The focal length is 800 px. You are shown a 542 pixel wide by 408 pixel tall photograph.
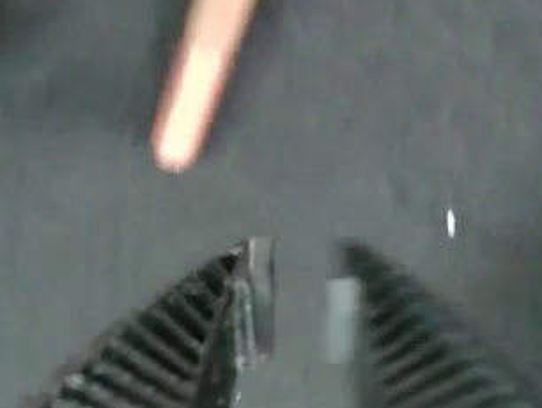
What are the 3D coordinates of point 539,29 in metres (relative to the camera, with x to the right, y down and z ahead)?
(0.056, -0.036, 0.160)

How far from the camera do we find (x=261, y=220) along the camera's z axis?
0.628 ft

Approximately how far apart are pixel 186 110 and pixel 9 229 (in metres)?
0.057

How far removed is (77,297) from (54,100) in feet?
0.176

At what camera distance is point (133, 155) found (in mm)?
183

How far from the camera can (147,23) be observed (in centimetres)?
16.5

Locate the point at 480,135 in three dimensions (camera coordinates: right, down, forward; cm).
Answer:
(4.7, -1.5, 17.5)

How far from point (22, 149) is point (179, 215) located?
3.7cm

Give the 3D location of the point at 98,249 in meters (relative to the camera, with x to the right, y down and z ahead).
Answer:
(-0.041, 0.011, 0.197)

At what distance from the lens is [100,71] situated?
0.171 meters

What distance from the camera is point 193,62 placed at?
0.523 ft

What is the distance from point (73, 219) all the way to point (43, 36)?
4.5 cm

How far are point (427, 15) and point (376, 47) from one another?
1.3 centimetres

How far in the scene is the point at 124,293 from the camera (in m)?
0.204

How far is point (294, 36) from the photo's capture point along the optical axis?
6.57 inches

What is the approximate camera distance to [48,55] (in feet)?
0.558

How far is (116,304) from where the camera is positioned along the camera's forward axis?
0.206 meters

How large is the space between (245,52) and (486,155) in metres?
0.059
